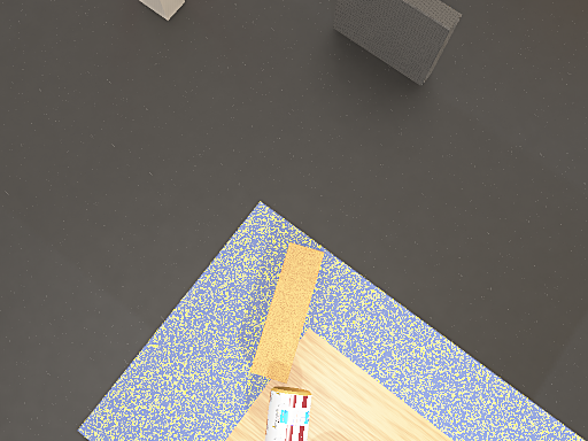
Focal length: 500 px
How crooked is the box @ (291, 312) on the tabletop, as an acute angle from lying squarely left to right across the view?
73°

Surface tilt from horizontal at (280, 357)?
0°

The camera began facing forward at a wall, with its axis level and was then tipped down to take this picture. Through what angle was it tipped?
77°

